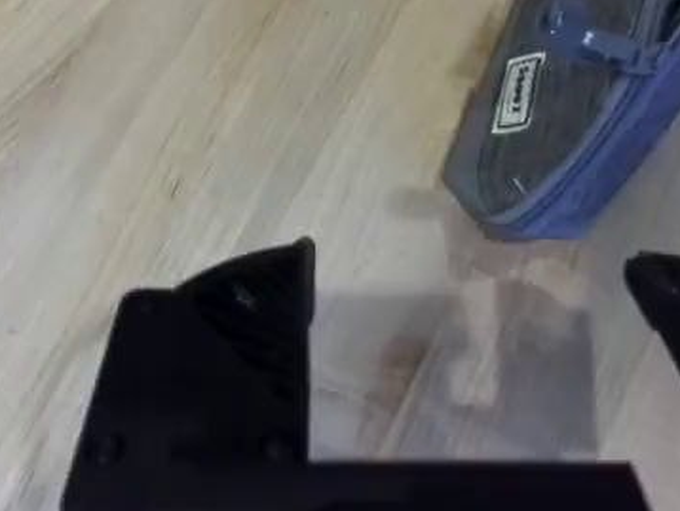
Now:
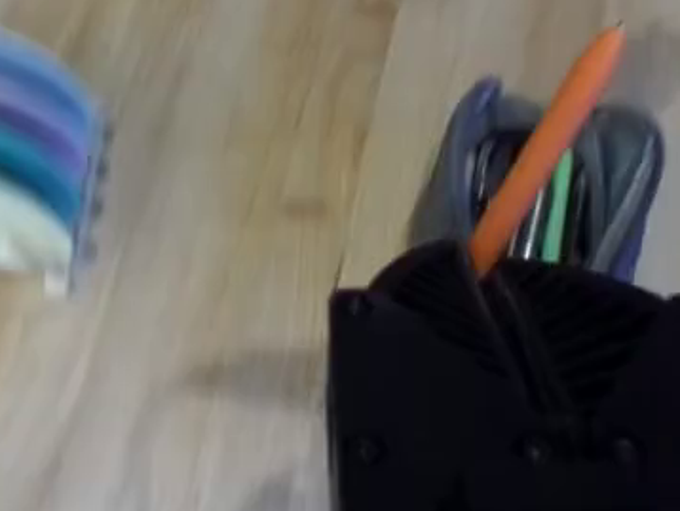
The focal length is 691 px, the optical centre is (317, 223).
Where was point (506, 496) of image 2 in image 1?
on the gripper
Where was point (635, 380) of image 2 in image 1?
on the gripper
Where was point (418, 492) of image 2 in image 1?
on the gripper
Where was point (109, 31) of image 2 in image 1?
out of view
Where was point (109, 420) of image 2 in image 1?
[135, 40]
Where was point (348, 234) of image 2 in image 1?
out of view
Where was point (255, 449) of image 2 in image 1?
[289, 110]
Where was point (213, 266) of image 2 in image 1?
out of view
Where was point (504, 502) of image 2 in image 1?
on the gripper
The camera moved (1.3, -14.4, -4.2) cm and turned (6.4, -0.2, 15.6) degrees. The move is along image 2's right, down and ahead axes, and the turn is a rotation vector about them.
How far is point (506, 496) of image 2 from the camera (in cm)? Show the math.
Same point in image 1: it moves with the camera, so can't triangulate
Depth by eye: about 10.6 cm
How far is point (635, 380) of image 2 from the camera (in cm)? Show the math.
Same point in image 1: it moves with the camera, so can't triangulate
Depth by eye: about 13.8 cm
